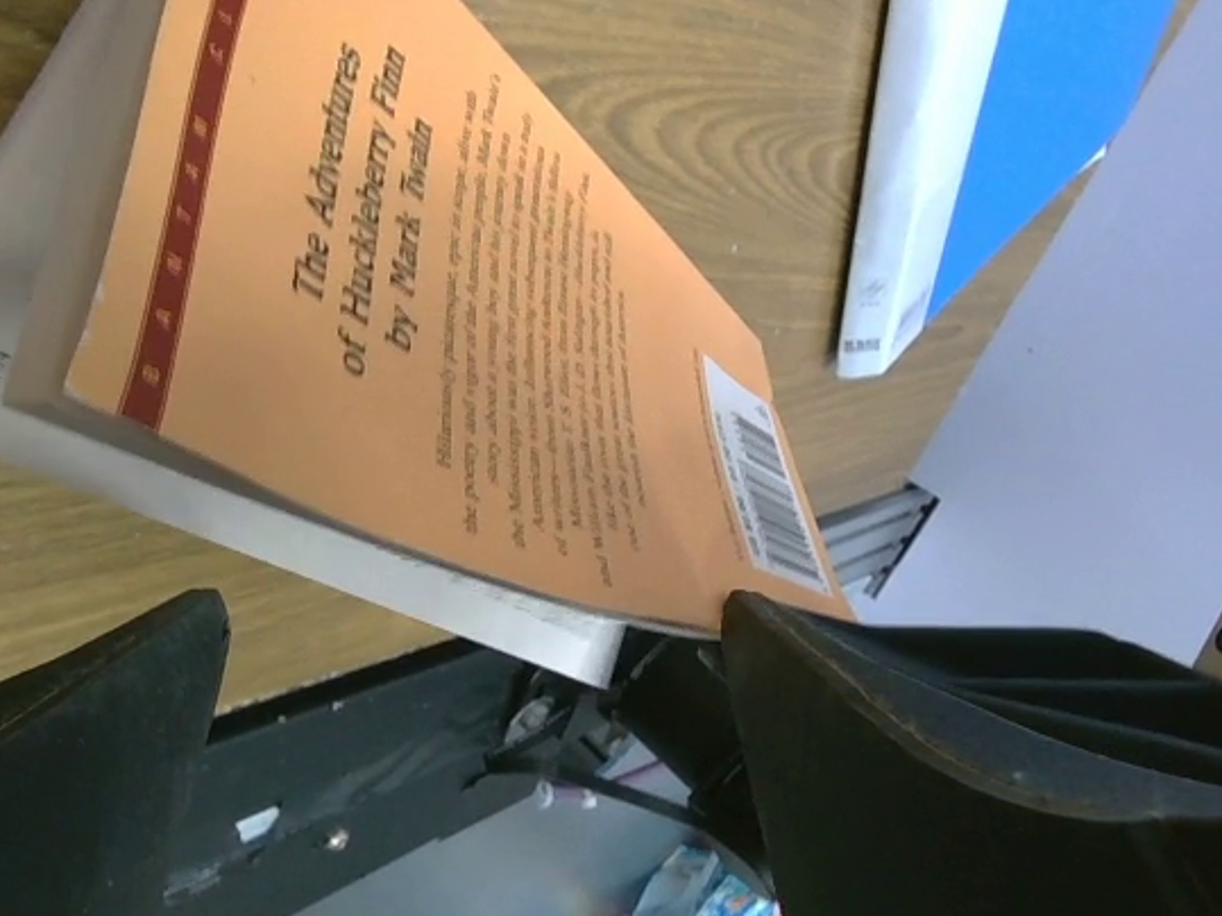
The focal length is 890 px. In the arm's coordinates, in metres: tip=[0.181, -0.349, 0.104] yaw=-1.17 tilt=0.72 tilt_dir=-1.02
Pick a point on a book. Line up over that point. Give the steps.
Book: pixel (284, 277)
Going straight down, the gripper lands at: (216, 370)
Offset right in the image ≈ -0.013 m (as if seen from straight overhead; perspective puts the point's pixel right of the landing spot)
Offset up in the image ≈ 0.060 m
Image right, in the arm's axes = (cos(yaw), sin(yaw)) = (cos(-1.17), sin(-1.17)) = (0.390, -0.921)
Image up, in the arm's axes = (-sin(yaw), cos(yaw)) = (0.921, 0.390)
Move = offset right * image right + offset up * image up = -0.013 * (0.390, -0.921) + 0.060 * (0.921, 0.390) = (0.050, 0.035) m
Target = tip + move = (0.181, -0.349) + (0.050, 0.035) = (0.231, -0.314) m
Length of the move = sqrt(0.050^2 + 0.035^2) = 0.061 m
Lined up to begin with (within 0.02 m)? 0.061 >= 0.02, so no
